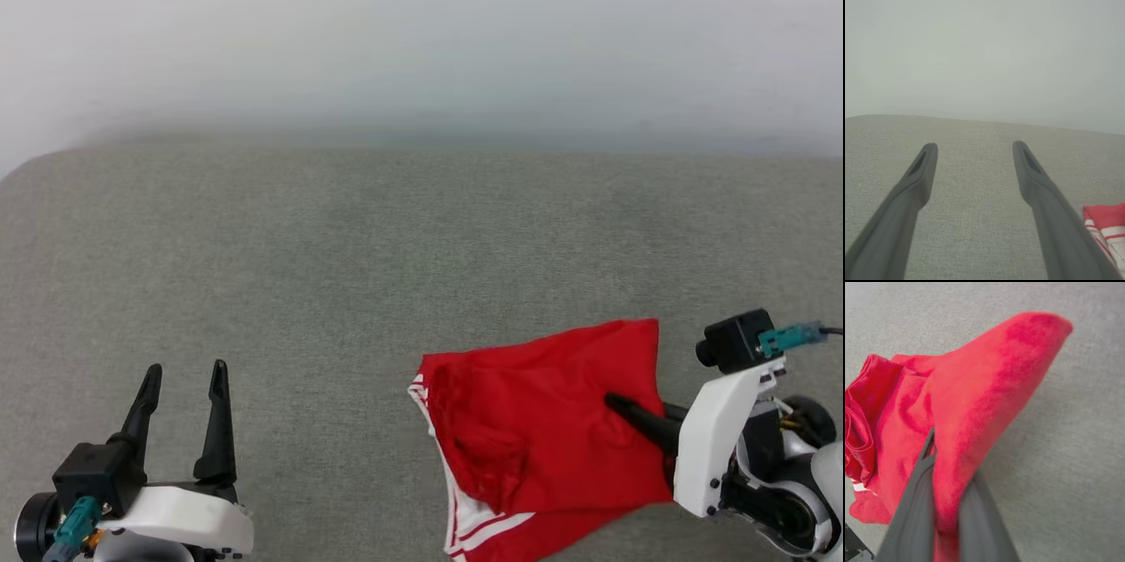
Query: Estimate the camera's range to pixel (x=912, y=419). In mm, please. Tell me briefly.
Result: Looks like 157 mm.
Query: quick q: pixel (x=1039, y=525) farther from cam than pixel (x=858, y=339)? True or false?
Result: False
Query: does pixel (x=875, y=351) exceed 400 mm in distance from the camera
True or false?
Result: False
